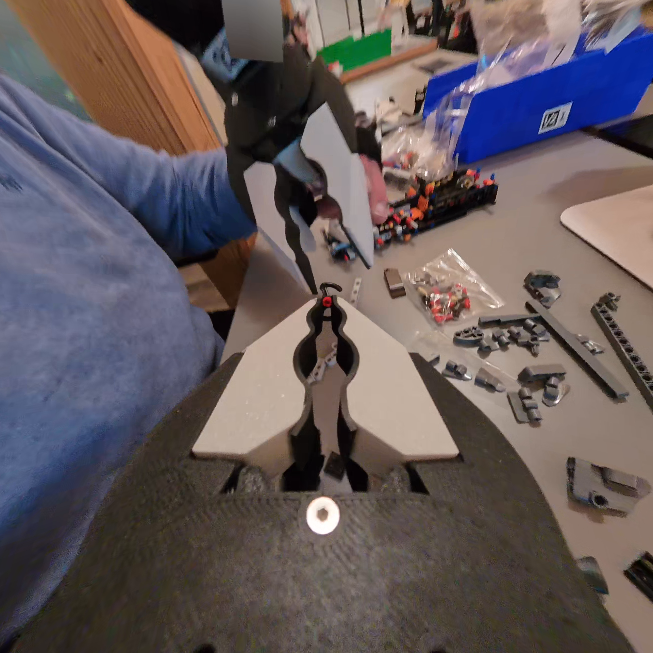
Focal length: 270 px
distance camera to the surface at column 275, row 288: 40.0 cm
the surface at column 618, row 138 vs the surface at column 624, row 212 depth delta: 11.1 cm
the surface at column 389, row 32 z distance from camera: 142.4 cm
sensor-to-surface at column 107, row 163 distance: 33.8 cm
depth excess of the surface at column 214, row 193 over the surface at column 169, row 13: 24.2 cm
